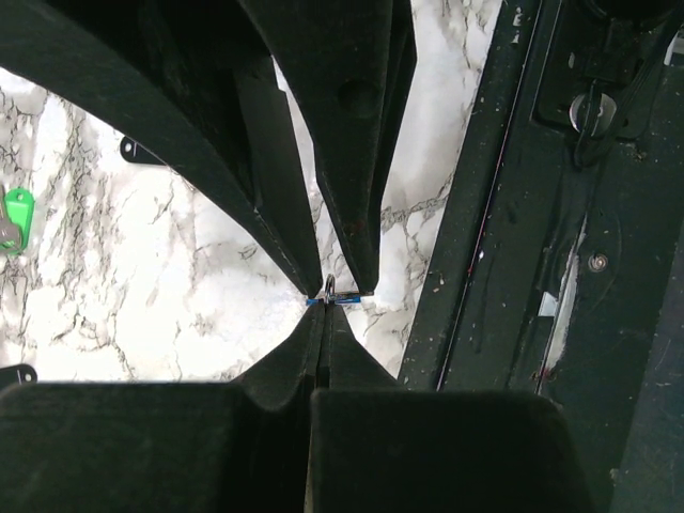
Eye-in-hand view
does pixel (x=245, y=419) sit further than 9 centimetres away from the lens nope
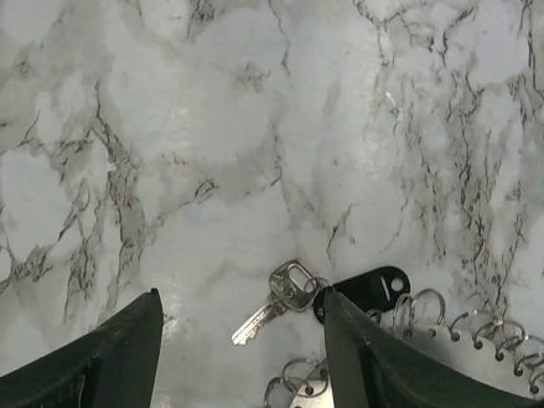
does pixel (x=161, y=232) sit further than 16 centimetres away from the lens yep
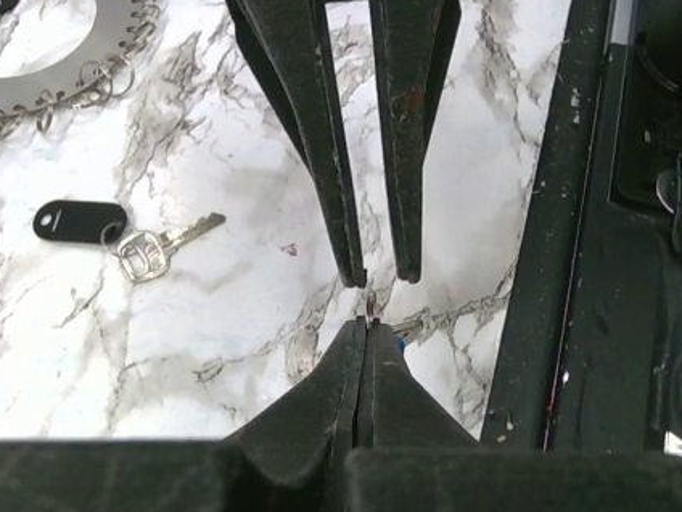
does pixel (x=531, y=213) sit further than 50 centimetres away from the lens nope
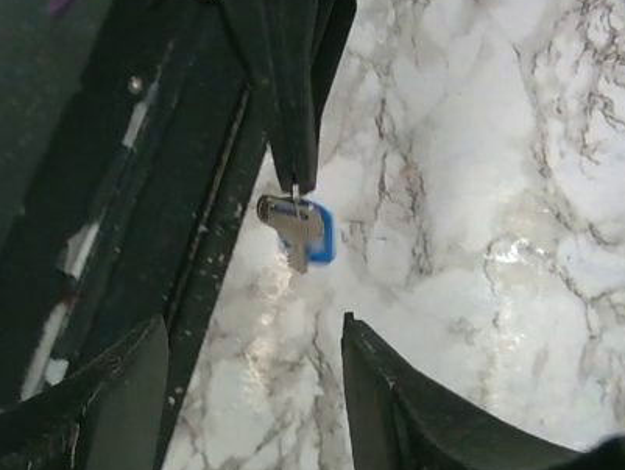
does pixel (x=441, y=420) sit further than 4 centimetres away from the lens yep
